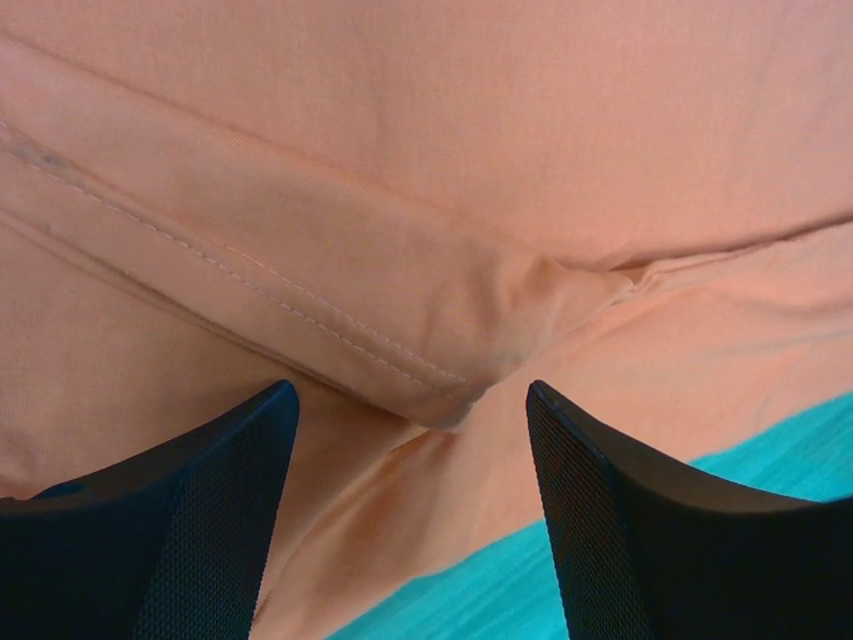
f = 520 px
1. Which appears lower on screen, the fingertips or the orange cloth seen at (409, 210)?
The fingertips
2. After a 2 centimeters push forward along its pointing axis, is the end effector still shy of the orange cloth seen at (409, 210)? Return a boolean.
True
